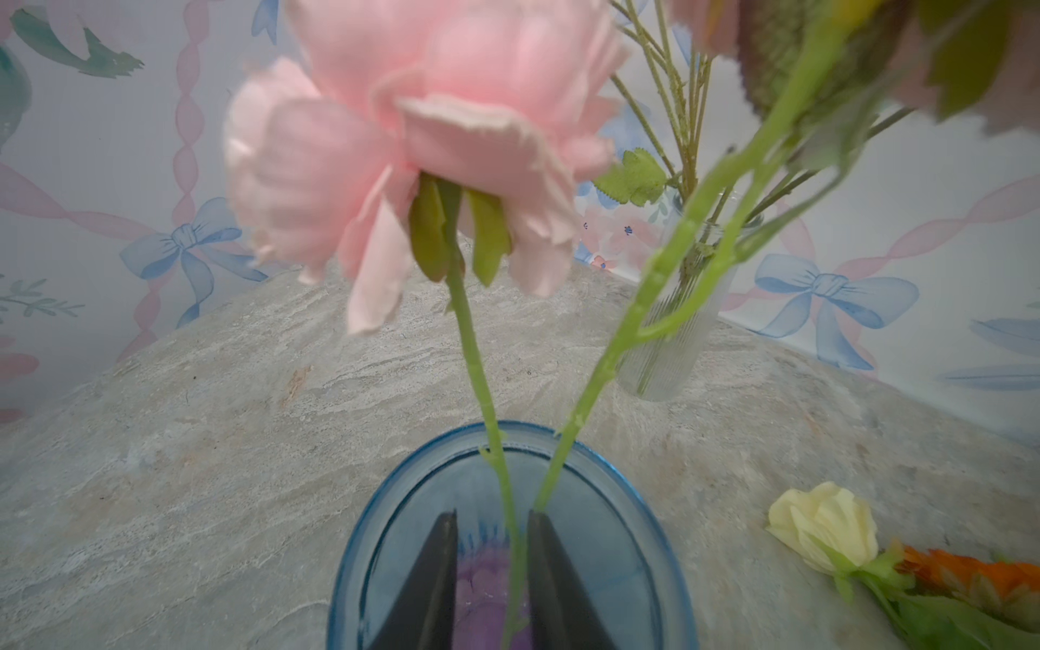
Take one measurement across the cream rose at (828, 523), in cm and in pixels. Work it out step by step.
True size ≈ 6.1 cm
Edges: (802, 556), (853, 495)
Size in pixels = √((853 − 802)² + (556 − 495)²) = 80 px
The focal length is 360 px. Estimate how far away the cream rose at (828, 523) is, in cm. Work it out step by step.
Depth = focal length × true size / size in pixels = 360 × 6.1 / 80 = 27.4 cm
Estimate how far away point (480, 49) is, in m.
0.058
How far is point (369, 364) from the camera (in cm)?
44.3
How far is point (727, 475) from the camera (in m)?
0.352
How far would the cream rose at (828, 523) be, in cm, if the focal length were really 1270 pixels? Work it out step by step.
Depth = focal length × true size / size in pixels = 1270 × 6.1 / 80 = 96.8 cm
